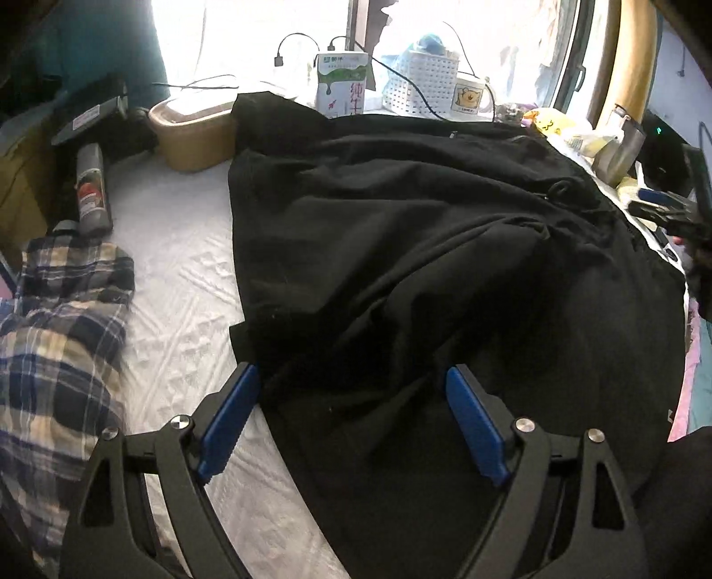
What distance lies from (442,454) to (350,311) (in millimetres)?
79

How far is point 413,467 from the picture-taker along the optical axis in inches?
3.86

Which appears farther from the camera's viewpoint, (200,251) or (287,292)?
(200,251)

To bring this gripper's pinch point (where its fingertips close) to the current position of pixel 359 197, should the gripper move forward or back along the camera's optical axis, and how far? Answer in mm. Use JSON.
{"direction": "forward", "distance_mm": 50}

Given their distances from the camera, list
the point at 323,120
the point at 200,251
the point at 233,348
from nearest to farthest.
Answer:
the point at 233,348
the point at 200,251
the point at 323,120

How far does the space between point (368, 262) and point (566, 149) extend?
52.5 centimetres

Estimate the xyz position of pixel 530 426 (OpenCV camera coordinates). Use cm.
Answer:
(5.4, 4.0, 6.3)

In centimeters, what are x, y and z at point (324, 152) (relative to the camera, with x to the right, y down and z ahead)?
(-2.6, -12.5, 21.8)

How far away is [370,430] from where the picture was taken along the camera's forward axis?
4.18 inches

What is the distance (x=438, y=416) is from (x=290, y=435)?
0.066 meters

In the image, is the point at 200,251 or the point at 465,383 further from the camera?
the point at 200,251

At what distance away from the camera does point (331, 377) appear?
0.119 metres

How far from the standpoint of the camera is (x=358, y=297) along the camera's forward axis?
131 millimetres

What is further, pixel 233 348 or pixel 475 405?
pixel 233 348

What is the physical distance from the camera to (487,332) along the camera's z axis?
0.130 m

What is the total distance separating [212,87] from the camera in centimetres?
22.9

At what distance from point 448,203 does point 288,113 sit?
0.168m

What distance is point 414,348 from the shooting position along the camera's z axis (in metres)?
0.120

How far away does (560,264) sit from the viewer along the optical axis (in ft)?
0.530

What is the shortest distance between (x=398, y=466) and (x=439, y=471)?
1.9 cm

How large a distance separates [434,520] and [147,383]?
15.4 cm

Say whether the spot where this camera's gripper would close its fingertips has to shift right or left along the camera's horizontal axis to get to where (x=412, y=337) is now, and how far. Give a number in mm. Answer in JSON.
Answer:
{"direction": "right", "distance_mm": 27}

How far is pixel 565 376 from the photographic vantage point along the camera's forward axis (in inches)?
4.77

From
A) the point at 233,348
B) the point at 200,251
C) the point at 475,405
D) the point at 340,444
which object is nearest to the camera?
the point at 475,405

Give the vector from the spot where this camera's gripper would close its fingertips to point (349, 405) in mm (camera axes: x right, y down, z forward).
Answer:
(-1, 13, -18)

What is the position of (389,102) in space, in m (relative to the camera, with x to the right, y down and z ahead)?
(0.059, -0.312, 0.362)

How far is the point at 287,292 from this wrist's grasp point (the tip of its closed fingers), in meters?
0.048
